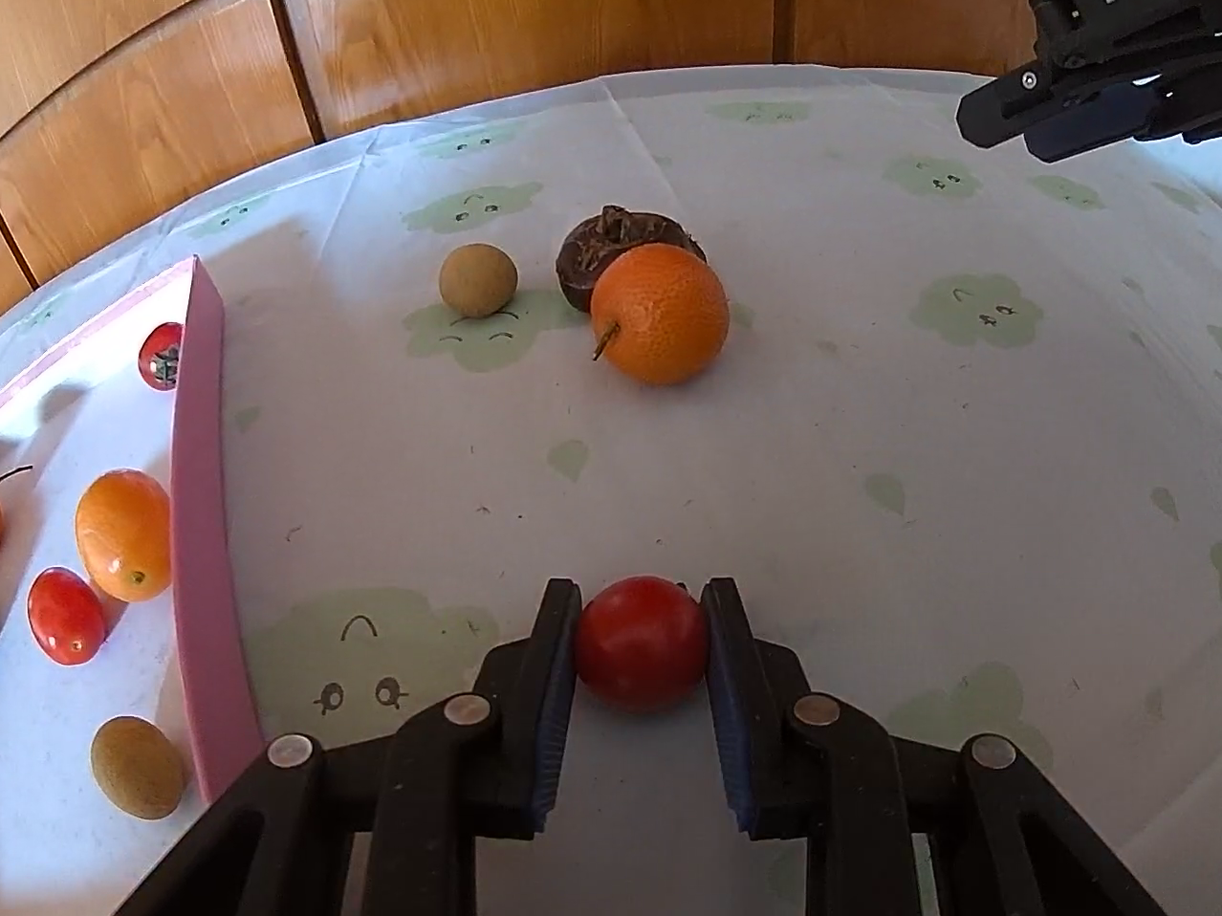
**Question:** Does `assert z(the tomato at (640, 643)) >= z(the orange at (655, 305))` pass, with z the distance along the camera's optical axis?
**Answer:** no

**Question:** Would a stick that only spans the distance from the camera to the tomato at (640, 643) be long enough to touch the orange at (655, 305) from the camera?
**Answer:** no

